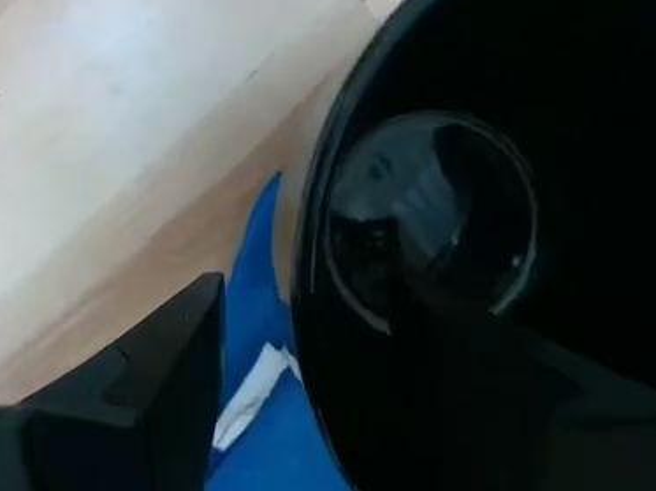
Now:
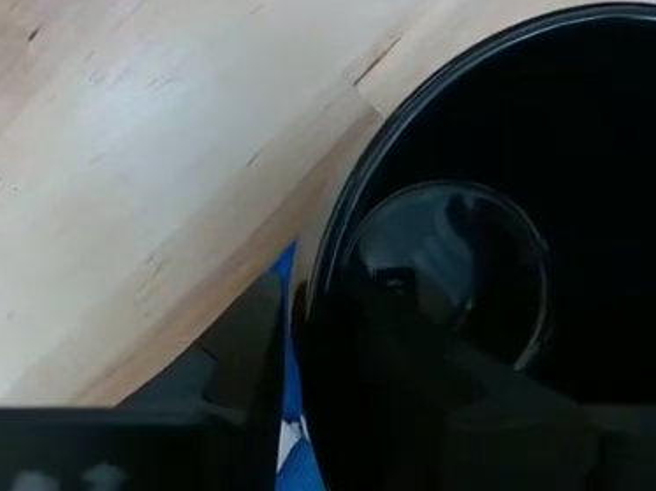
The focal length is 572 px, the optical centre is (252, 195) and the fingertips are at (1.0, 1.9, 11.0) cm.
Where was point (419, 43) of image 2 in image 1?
out of view
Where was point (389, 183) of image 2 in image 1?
[377, 112]
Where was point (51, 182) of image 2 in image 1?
[37, 91]
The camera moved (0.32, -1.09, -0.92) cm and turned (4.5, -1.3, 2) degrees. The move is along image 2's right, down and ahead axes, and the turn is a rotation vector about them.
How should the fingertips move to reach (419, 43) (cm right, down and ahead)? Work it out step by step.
In image 1: out of view, so can't triangulate
Depth ~ 17.8 cm
Right of the camera = (x - centre x) * depth / focal length = (419 - 252) * 17.8 / 572 = 5.2 cm
Down from the camera = (y - centre y) * depth / focal length = (43 - 195) * 17.8 / 572 = -4.7 cm
Offset = (right, down, depth) - fingertips = (5.2, -4.7, 17.8) - (1.0, 1.9, 11.0) = (4.2, -6.6, 6.8) cm
Between the fingers? no
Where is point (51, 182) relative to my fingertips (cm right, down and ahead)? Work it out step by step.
In image 1: (37, 91)
Lens distortion: small
With the camera's turn undone = (37, 91) rotated by (-4.5, 1.3, -2) degrees = (51, 145)
Shift in y = 145 - 182 = -37 px
Pixels from centre = 145 - 195 = -50 px
Depth = (focal length * move down - pixels from centre * move ahead) / shift = (572 * (-1.09) - (-50) * (-0.92)) / (-37) = (-623.48 - 46) / (-37) = -669.48 / (-37) = 18.1 cm
Right of the camera = (x - centre x) * depth / focal length = (51 - 252) * 18.1 / 572 = -6.4 cm
Down from the camera = (y - centre y) * depth / focal length = (182 - 195) * 18.1 / 572 = -0.4 cm
Offset = (right, down, depth) - fingertips = (-6.4, -0.4, 18.1) - (1.0, 1.9, 11.0) = (-7.4, -2.3, 7.1) cm
Between the fingers? no
